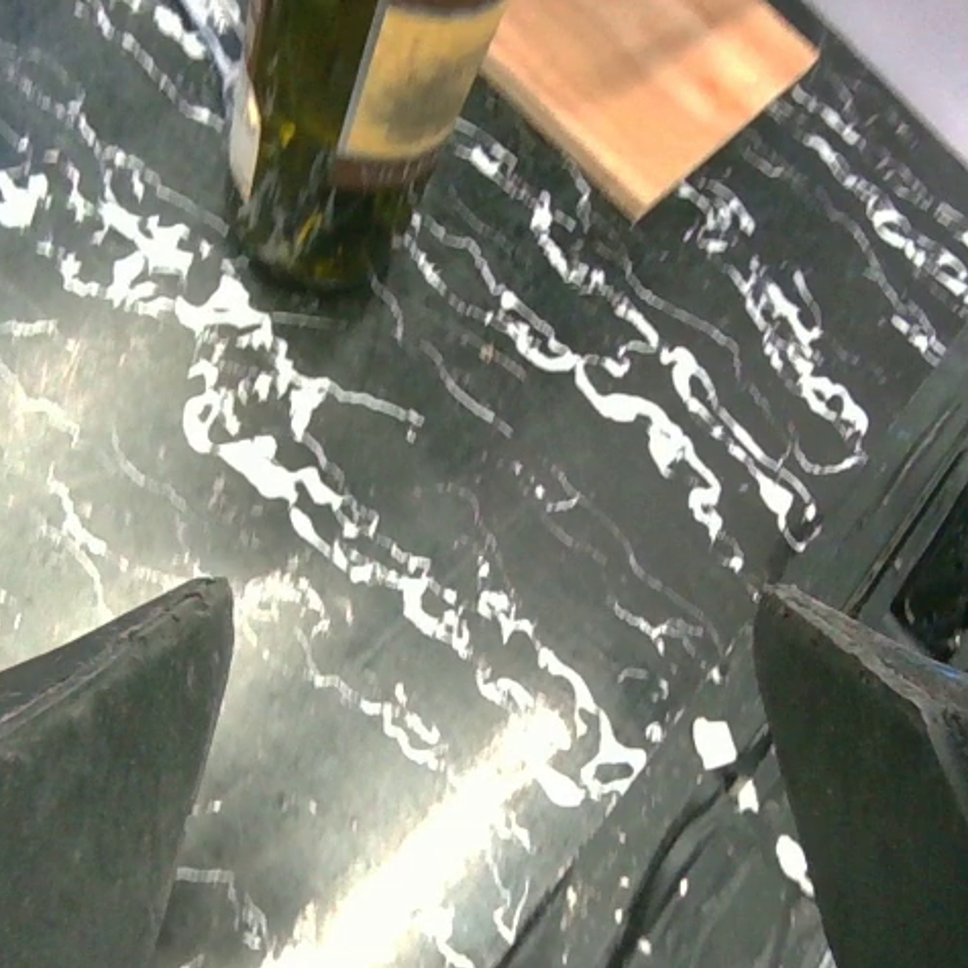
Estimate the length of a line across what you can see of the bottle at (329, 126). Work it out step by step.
Real size ≈ 7.4 cm
Edges: (232, 105), (439, 151)
Size in the image = √((439 − 232)² + (151 − 105)²) = 212 px
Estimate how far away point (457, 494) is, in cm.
35.2
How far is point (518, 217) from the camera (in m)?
0.422
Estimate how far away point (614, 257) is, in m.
0.437
